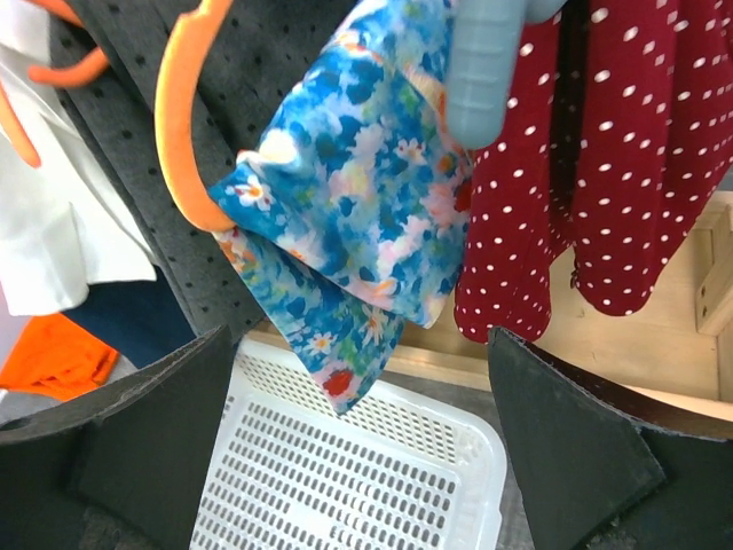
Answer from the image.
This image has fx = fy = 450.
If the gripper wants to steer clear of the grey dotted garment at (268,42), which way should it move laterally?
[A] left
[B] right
B
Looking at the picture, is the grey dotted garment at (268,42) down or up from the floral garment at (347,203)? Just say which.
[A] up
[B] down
A
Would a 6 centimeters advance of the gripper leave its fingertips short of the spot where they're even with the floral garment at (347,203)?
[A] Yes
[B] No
A
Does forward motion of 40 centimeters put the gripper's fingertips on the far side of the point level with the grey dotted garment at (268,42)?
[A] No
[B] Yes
B
